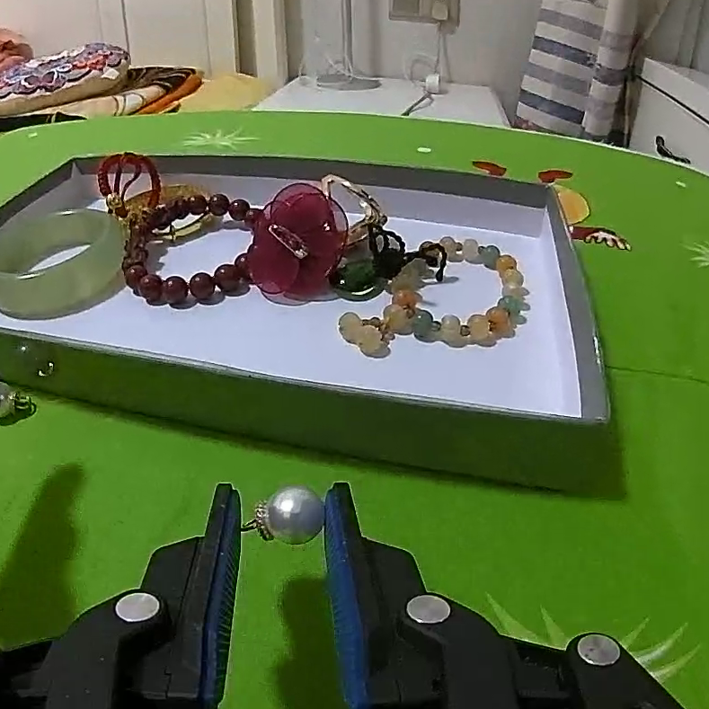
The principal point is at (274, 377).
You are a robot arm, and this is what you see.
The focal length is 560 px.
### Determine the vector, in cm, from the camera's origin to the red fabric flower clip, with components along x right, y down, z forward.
(0.8, -5.5, 22.6)

